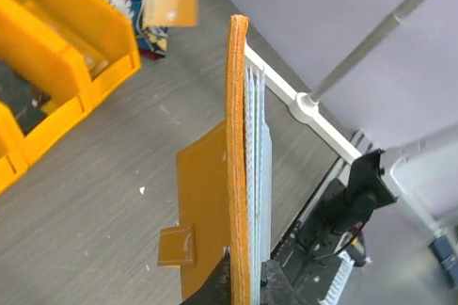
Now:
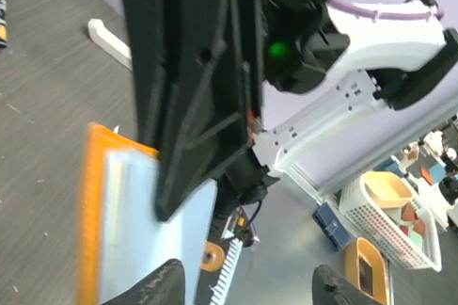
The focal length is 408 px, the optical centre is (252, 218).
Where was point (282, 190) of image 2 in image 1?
[398, 215]
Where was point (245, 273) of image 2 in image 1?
[353, 293]
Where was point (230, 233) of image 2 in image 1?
[343, 250]
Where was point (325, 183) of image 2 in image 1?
[446, 214]
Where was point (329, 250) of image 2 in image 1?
[444, 286]
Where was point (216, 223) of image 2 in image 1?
[331, 238]
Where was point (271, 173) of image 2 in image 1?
[396, 193]
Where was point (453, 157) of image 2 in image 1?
out of view
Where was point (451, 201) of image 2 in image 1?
out of view
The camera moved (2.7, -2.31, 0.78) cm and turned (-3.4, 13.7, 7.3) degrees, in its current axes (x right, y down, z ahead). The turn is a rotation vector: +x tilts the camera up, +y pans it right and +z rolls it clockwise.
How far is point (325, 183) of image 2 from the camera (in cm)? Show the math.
In image 1: (446, 214)
Lens distortion: small
With the camera's turn undone = (446, 214) rotated by (3.4, -13.7, -7.3) degrees = (334, 174)
Parallax in x = 334 - 325 = 9 px, too small to triangulate
Depth by eye ≈ 101.5 cm
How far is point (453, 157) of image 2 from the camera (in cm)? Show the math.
In image 1: out of view, so can't triangulate
Depth by eye ≈ 139.1 cm
